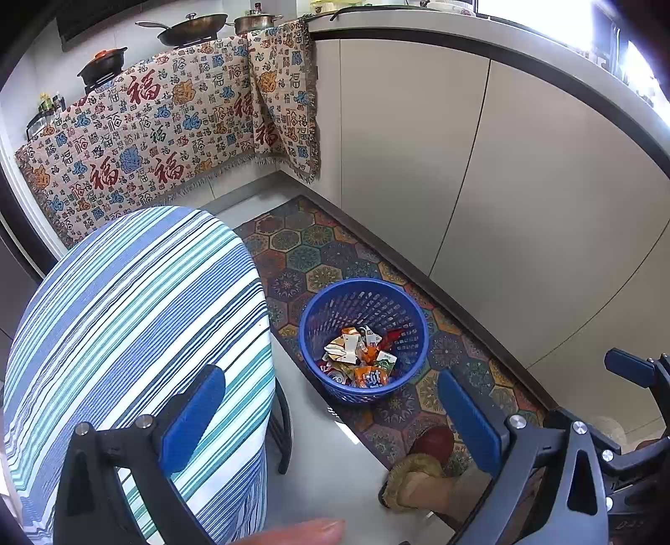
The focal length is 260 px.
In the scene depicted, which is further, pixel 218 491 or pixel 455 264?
pixel 455 264

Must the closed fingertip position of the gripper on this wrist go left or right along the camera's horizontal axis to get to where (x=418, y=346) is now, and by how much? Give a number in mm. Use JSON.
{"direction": "right", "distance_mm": 192}

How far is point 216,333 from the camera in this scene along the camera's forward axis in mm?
259

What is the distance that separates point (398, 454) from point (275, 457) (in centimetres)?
34.0

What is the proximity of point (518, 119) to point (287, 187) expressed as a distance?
3.715ft

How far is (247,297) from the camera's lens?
28.8cm

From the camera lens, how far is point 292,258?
0.957 metres

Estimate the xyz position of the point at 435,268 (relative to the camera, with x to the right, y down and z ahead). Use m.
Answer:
(0.320, -0.058, 0.733)

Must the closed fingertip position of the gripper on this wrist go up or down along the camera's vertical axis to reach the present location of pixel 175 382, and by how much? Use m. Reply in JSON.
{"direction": "down", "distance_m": 0.065}

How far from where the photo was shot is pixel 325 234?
3.397ft

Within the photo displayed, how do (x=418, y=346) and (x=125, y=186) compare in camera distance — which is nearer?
(x=418, y=346)

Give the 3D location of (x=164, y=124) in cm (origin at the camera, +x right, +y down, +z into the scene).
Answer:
(-60.1, -59.5, 65.2)

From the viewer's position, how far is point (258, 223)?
1.091 meters

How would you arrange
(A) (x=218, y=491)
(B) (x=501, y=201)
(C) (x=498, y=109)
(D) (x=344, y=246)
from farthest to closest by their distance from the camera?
(D) (x=344, y=246), (B) (x=501, y=201), (C) (x=498, y=109), (A) (x=218, y=491)

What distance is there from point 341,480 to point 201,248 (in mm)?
661

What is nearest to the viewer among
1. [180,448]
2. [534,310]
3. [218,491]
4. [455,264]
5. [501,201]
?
[180,448]

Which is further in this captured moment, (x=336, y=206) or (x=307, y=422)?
(x=336, y=206)

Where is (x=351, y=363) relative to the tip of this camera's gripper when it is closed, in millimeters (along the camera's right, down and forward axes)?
(59, 170, 544)

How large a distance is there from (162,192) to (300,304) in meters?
0.728

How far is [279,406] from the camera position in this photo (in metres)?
0.691

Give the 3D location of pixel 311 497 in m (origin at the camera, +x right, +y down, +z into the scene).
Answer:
(-0.050, 0.573, 0.532)

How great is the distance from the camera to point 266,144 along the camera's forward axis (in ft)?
3.095

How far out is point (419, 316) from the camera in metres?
0.534

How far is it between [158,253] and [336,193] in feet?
2.375

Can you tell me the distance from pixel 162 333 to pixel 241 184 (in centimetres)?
101.8

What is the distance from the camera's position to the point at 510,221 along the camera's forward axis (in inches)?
17.63

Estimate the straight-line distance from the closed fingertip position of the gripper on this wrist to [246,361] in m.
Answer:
0.142
